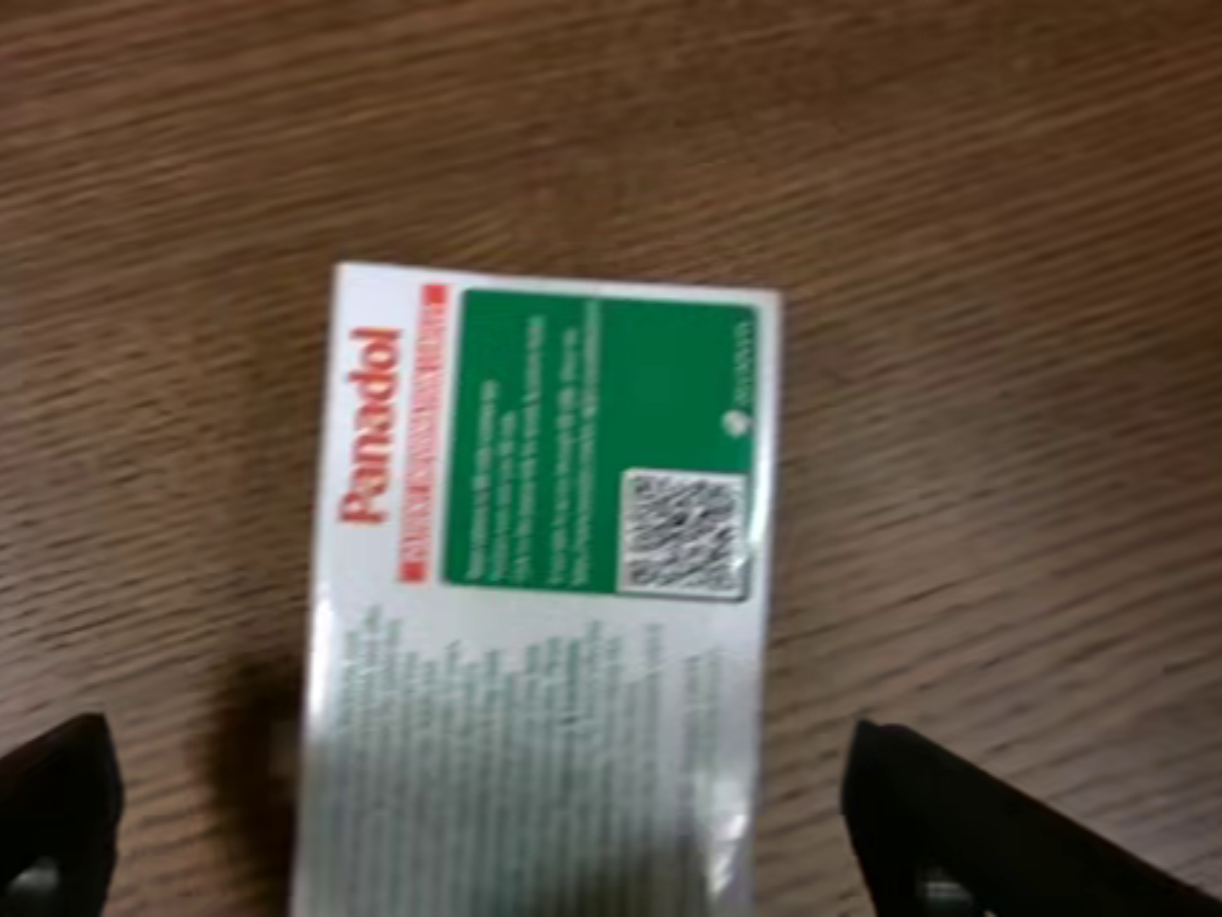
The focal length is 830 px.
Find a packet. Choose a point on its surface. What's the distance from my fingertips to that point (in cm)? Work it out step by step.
Where the fingertips would meet: at (502, 759), depth ≈ 9.5 cm
Packet: at (543, 523), depth ≈ 9.1 cm
Ahead = object depth - fingertip depth = 9.1 - 9.5 = -0.4 cm
Right of the fingertips ≈ 0.5 cm
Down from the fingertips ≈ -2.7 cm
Distance = √(ahead² + right² + down²) = √((-0.4)² + 0.5² + (-2.7)²) = 2.8 cm
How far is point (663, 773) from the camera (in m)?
0.089
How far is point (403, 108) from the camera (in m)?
0.124
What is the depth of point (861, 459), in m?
0.122
